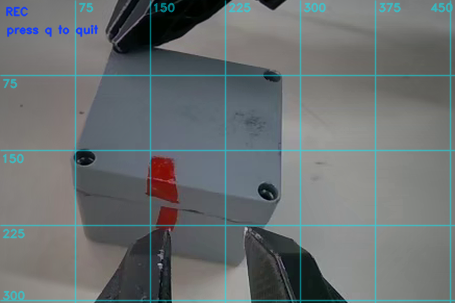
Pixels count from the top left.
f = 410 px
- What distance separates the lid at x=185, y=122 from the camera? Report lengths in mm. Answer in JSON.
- {"result_mm": 158}
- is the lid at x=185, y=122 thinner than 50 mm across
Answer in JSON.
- {"result": false}
